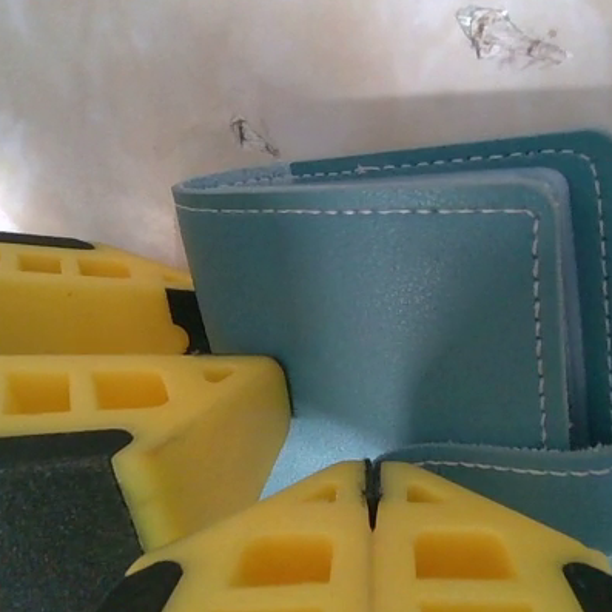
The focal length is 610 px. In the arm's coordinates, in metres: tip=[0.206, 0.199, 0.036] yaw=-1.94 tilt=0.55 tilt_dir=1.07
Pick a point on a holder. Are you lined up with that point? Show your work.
Holder: at (372, 309)
Where the gripper would land: (404, 462)
Offset right in the picture ≈ -0.005 m
Offset up in the picture ≈ 0.027 m
Picture right, in the arm's axes = (cos(yaw), sin(yaw)) = (cos(-1.94), sin(-1.94)) = (-0.361, -0.933)
Picture up, in the arm's axes = (-sin(yaw), cos(yaw)) = (0.933, -0.361)
Move = offset right × picture right + offset up × picture up = -0.005 × (-0.361, -0.933) + 0.027 × (0.933, -0.361) = (0.027, -0.005) m
New position = tip + move = (0.206, 0.199) + (0.027, -0.005) = (0.233, 0.194) m
Length of the move = √(0.027² + (-0.005)²) = 0.027 m
Lined up (within 0.02 m)? 0.027 ≥ 0.02, so no
